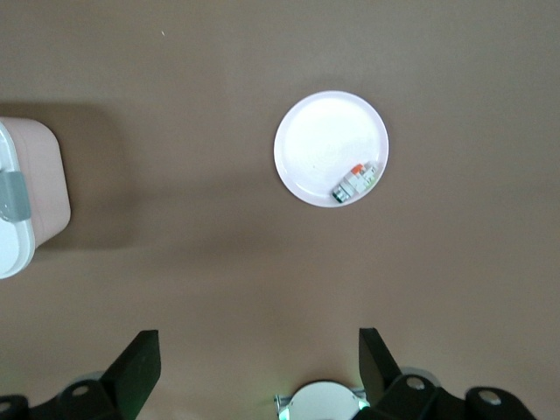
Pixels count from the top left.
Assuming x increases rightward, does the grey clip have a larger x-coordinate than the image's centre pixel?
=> no
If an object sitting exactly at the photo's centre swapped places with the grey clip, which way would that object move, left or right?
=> left
